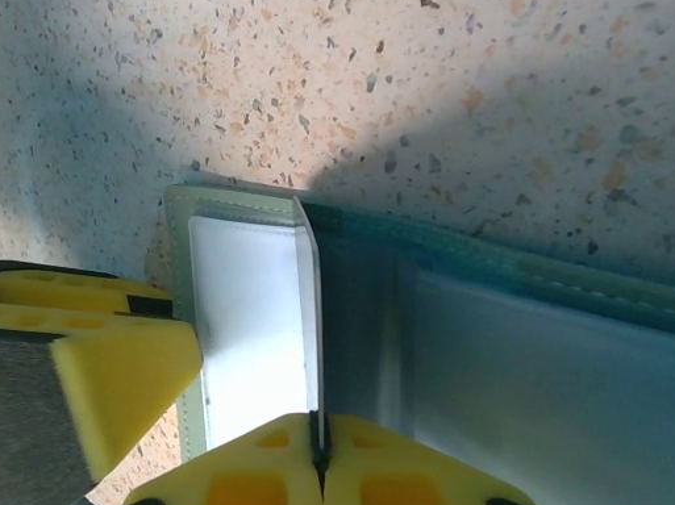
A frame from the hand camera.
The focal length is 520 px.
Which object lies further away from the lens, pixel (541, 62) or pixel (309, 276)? pixel (309, 276)
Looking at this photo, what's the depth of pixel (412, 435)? 0.115m
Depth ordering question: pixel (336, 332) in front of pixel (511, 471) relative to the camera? no
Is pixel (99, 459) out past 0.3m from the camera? no
